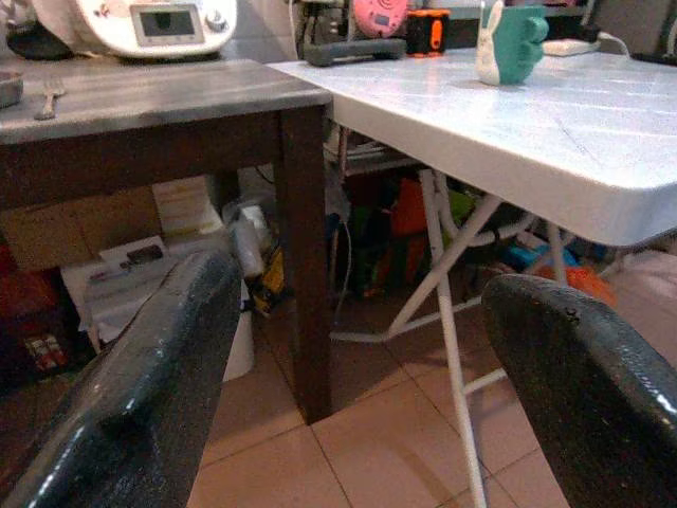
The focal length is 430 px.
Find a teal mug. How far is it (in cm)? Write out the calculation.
Position in the image: (511, 36)
Edges: (479, 40), (541, 49)
Apparent size = sqrt((541 - 479)**2 + (49 - 40)**2) = 63 px
True size ~ 8.1 cm
Depth = focal length * true size / apparent size = 430 * 8.1 / 63 = 55.3 cm
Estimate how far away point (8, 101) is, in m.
0.49
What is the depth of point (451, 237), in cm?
84.8
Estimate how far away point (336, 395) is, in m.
1.02
